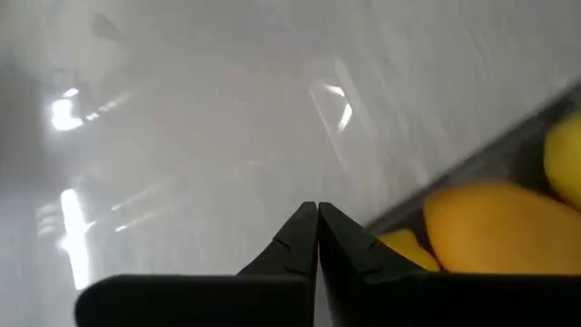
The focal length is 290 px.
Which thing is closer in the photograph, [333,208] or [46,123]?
[333,208]

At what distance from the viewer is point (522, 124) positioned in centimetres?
17.3

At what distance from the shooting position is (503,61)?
0.598 feet

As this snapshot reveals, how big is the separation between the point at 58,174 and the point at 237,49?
0.228m

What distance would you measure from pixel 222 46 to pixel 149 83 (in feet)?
0.272

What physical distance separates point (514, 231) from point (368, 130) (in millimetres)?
102

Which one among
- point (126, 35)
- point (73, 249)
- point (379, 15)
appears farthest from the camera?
point (126, 35)

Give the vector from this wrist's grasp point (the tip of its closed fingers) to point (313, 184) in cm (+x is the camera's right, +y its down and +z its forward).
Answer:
(0.5, -0.6, 9.9)

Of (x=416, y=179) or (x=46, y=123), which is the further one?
(x=46, y=123)

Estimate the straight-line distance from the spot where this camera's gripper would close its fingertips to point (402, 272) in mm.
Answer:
53

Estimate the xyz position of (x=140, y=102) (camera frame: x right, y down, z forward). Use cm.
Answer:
(-14.5, -6.1, 27.9)

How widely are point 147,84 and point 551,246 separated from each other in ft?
1.027

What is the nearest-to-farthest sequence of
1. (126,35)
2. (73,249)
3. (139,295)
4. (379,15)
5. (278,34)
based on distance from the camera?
(139,295) → (379,15) → (278,34) → (73,249) → (126,35)

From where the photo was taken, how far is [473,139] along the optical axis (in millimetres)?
180

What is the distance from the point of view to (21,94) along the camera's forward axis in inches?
13.75

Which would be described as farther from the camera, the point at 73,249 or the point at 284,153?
the point at 73,249

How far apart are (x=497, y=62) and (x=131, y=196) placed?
299 mm

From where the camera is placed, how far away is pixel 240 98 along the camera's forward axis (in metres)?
0.241

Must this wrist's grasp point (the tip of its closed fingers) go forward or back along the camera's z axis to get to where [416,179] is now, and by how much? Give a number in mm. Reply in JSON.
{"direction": "forward", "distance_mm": 77}

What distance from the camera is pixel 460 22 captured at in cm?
19.4

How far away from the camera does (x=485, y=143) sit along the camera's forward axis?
178 millimetres

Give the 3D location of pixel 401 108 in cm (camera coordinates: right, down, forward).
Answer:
(7.4, -3.9, 19.7)

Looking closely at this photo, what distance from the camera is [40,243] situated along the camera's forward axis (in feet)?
0.956

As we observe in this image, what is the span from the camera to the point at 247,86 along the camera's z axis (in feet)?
0.790

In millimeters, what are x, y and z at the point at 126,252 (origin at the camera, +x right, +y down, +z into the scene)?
(-144, 75, 253)

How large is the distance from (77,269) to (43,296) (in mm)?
49

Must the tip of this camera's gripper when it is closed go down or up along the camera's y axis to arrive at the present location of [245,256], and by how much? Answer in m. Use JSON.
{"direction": "down", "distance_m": 0.047}
